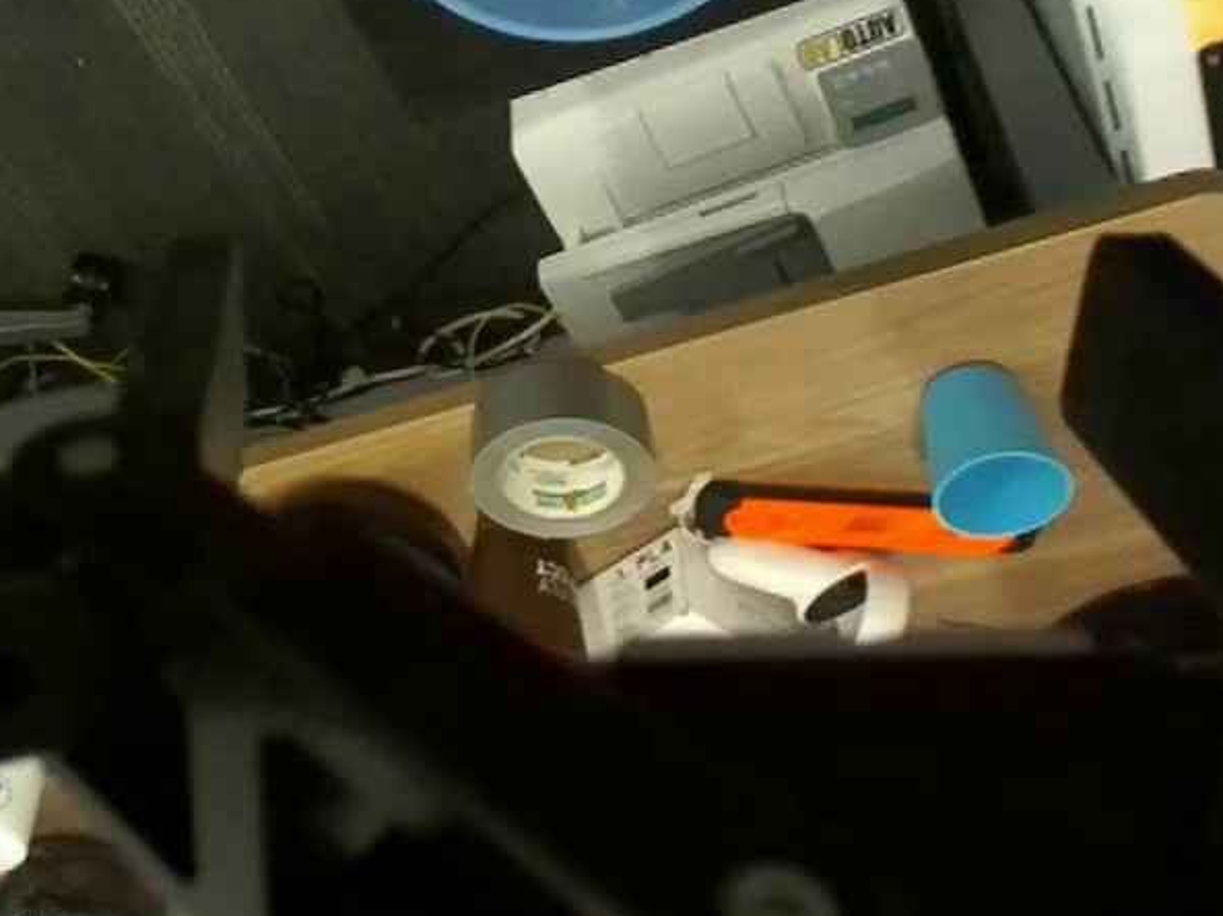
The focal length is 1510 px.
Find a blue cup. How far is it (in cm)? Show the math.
Position in the image: (999, 477)
Opposite edges: (981, 364), (1010, 535)
Size in pixels = sqrt((1010 - 981)^2 + (535 - 364)^2) = 173 px
True size: about 10.0 cm
Depth = focal length * true size / size in pixels = 1510 * 10.0 / 173 = 87.3 cm
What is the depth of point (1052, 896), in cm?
7.6
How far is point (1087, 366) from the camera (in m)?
0.159
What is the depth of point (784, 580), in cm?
100.4
